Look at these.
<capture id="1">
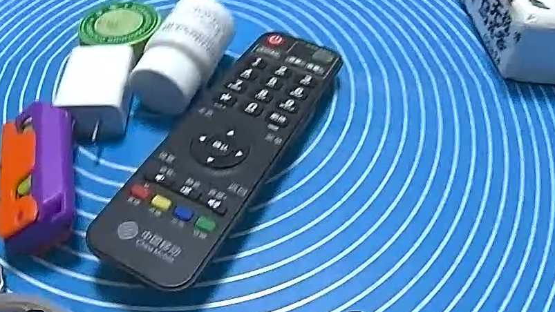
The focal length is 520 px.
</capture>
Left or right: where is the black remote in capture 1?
left

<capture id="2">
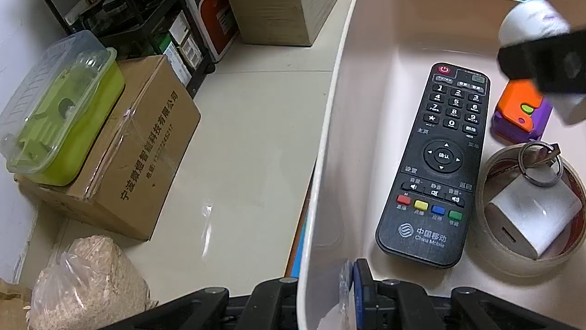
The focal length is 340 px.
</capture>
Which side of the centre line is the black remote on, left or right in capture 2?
right

